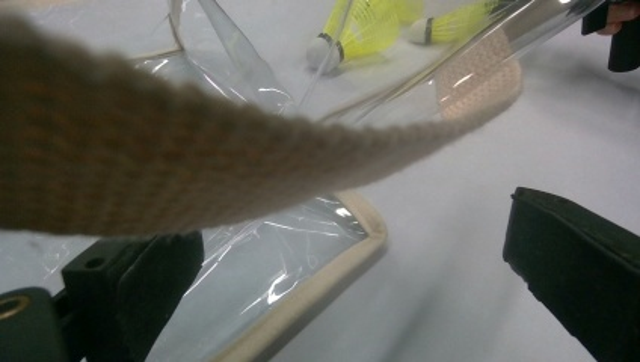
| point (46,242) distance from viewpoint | 5.9 inches |
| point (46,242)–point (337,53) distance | 9.1 inches |
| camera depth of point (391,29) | 10.7 inches |
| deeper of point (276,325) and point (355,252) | point (355,252) |
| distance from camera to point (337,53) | 10.8 inches |
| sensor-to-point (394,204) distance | 7.4 inches |
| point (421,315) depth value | 5.8 inches |
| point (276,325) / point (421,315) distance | 2.6 inches |
